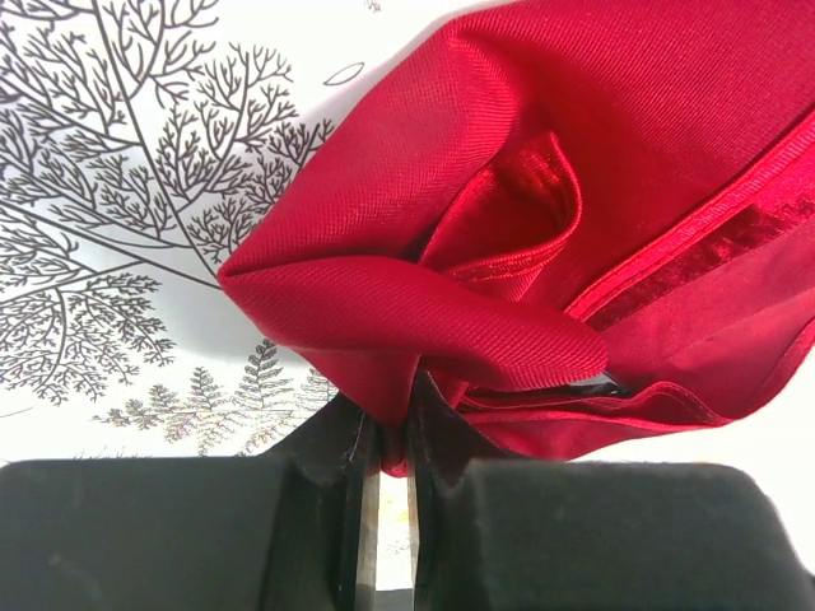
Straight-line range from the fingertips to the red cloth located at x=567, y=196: 0.073 m.
